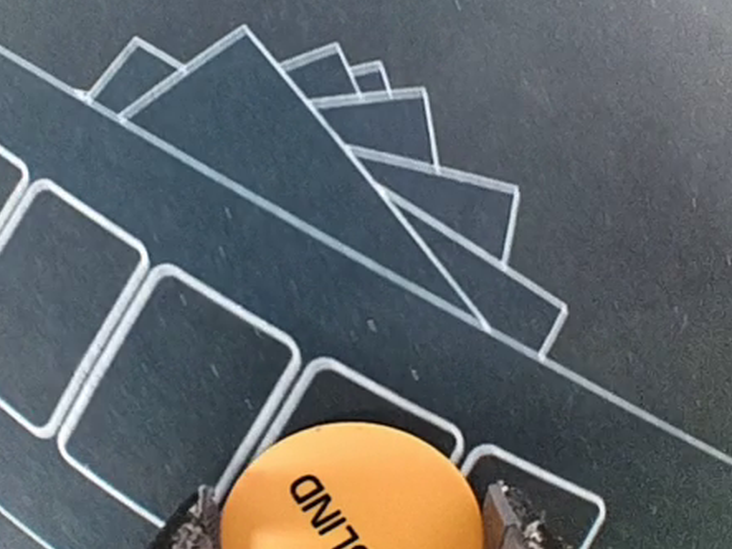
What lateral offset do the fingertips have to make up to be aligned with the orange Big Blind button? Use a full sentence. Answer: The off-center distance of the orange Big Blind button from the gripper centerline is 1 mm left.
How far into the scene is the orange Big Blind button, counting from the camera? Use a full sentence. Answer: The camera is separated from the orange Big Blind button by 88 mm.
